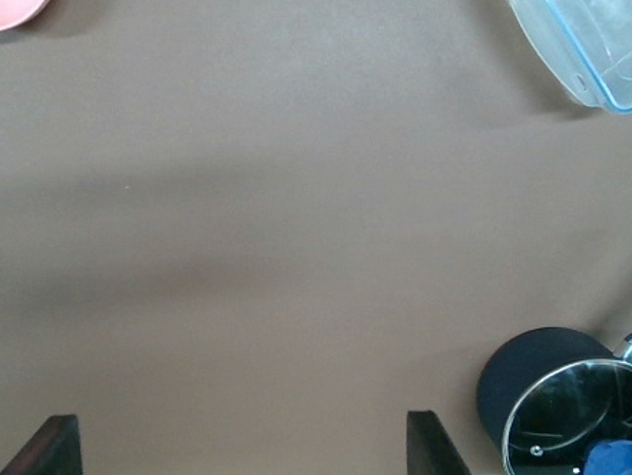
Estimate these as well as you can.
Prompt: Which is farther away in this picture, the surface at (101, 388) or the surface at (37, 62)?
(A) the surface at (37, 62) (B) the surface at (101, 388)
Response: B

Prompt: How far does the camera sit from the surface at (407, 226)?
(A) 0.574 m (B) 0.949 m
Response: A

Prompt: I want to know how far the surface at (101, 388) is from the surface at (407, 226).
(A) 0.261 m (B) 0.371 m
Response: B

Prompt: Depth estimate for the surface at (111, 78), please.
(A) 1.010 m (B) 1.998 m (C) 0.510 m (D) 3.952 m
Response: C

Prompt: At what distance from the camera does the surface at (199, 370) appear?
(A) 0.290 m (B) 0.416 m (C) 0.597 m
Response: C

